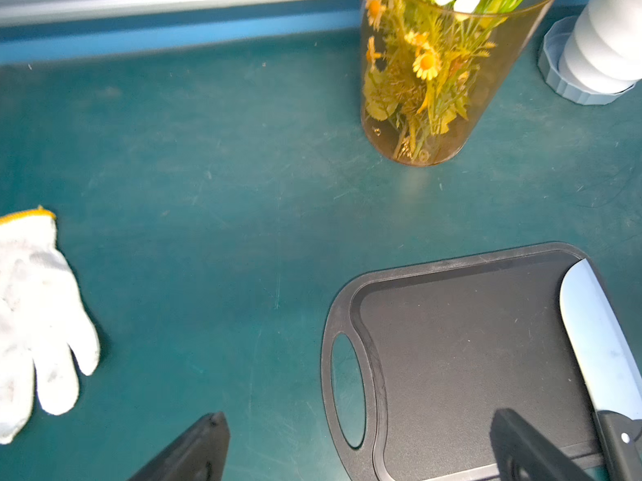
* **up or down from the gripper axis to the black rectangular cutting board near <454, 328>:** down
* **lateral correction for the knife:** 0.249 m to the right
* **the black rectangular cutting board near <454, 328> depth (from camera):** 0.283 m
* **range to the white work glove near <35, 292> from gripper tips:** 0.364 m
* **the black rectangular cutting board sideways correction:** 0.096 m to the right
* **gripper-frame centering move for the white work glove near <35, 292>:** 0.320 m to the left / 0.062 m down
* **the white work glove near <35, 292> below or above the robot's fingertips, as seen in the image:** above
